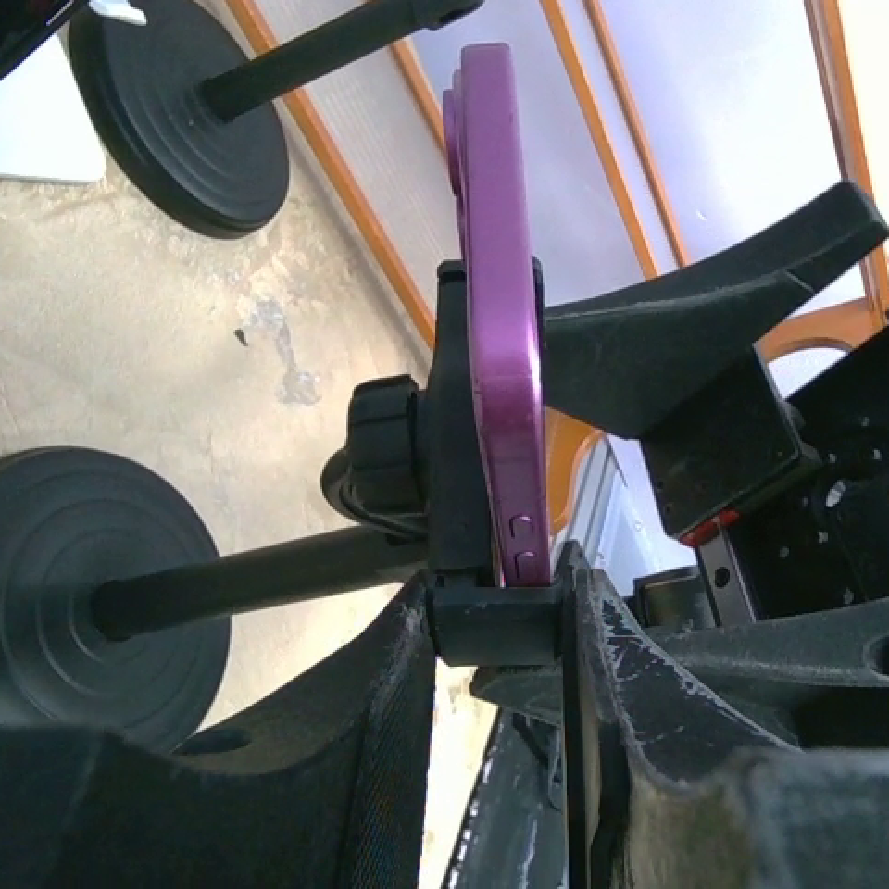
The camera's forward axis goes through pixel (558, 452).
How far is the purple phone from the fingertips along the camera's axes (x forward, y left, z up)? Express x, y, z in cm as the signed offset from the fingertips to it.
(-3.3, 0.4, 7.6)
